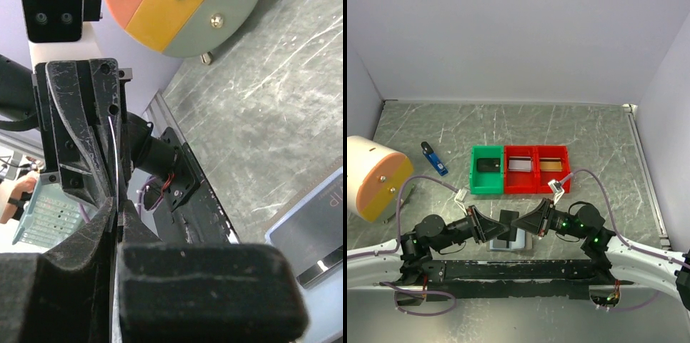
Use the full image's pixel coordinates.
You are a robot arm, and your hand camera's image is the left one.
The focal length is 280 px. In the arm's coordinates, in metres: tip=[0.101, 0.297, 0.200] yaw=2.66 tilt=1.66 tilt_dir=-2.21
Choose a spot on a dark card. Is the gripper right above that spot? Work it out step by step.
Dark card: pixel (319, 221)
Where the gripper would land: (333, 284)
Offset right in the picture ≈ 0.018 m, ignoring height (the point only appears left of the landing spot because of the viewpoint)
Offset up in the picture ≈ 0.045 m
Picture right, in the arm's axes = (cos(yaw), sin(yaw)) = (cos(2.66), sin(2.66)) = (-0.886, 0.463)
Picture up, in the arm's axes = (-sin(yaw), cos(yaw)) = (-0.463, -0.886)
Move = offset right × picture right + offset up × picture up = 0.018 × (-0.886, 0.463) + 0.045 × (-0.463, -0.886) = (-0.037, -0.032) m
Goal = tip + move = (0.101, 0.297) + (-0.037, -0.032) = (0.064, 0.265) m
Length of the move = √((-0.037)² + (-0.032)²) = 0.049 m
Lined up (within 0.02 m)? 0.049 ≥ 0.02, so no
